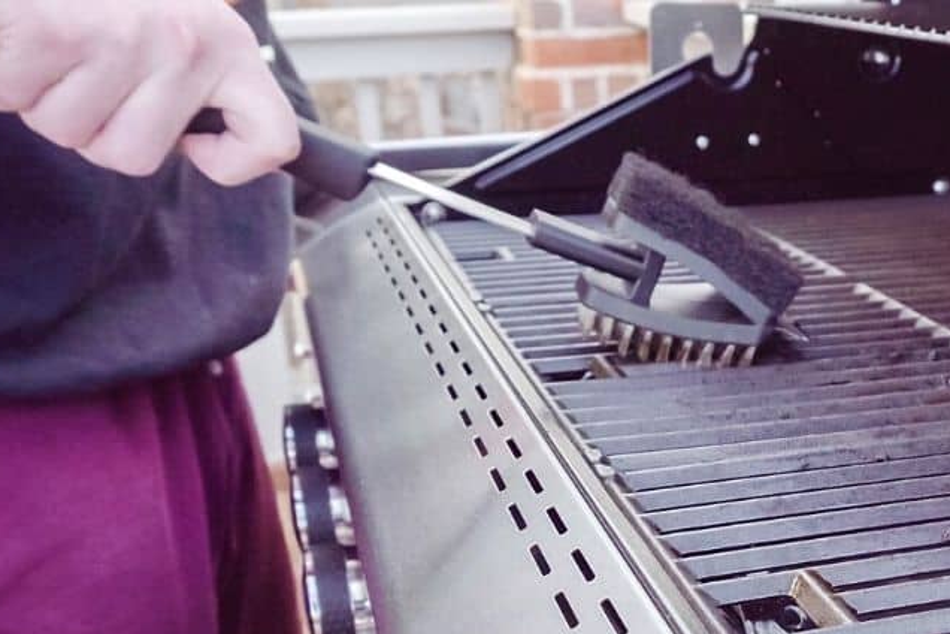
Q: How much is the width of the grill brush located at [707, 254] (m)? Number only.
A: 0.14
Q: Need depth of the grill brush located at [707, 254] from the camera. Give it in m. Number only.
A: 1.26
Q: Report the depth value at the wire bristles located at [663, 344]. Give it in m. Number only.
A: 1.25
